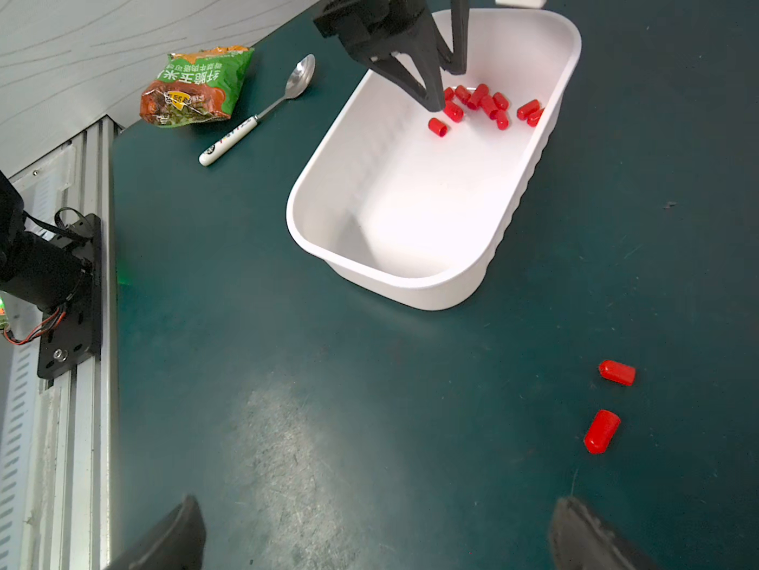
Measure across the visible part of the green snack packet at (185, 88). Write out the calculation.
Actual size ≈ 12.7 cm
Edges: (142, 94), (243, 81)
Size in the image = √((243 − 142)² + (94 − 81)²) = 102 px
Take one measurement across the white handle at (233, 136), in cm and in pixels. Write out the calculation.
Actual size ≈ 8.9 cm
Edges: (200, 163), (257, 118)
Size in the image = √((257 − 200)² + (163 − 118)²) = 73 px
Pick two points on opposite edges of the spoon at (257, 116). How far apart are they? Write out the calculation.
Actual size ≈ 18.3 cm
Edges: (206, 165), (315, 63)
Size in the image = √((315 − 206)² + (165 − 63)²) = 149 px
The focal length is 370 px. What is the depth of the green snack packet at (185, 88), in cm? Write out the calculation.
Distance from the camera = focal length × actual size ÷ size in the image = 370 × 12.7 ÷ 102 = 46.1 cm
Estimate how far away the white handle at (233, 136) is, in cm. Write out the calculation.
Distance from the camera = focal length × actual size ÷ size in the image = 370 × 8.9 ÷ 73 = 45.1 cm
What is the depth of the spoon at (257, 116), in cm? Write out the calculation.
Distance from the camera = focal length × actual size ÷ size in the image = 370 × 18.3 ÷ 149 = 45.4 cm
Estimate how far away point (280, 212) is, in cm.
39.5
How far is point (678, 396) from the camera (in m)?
0.227
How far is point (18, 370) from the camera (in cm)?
40.9
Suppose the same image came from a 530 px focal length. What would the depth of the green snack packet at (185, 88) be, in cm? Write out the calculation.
Distance from the camera = focal length × actual size ÷ size in the image = 530 × 12.7 ÷ 102 = 66.0 cm
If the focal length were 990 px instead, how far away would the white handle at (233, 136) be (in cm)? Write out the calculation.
Distance from the camera = focal length × actual size ÷ size in the image = 990 × 8.9 ÷ 73 = 120.7 cm
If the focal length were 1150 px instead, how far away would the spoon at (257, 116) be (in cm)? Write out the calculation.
Distance from the camera = focal length × actual size ÷ size in the image = 1150 × 18.3 ÷ 149 = 141.2 cm
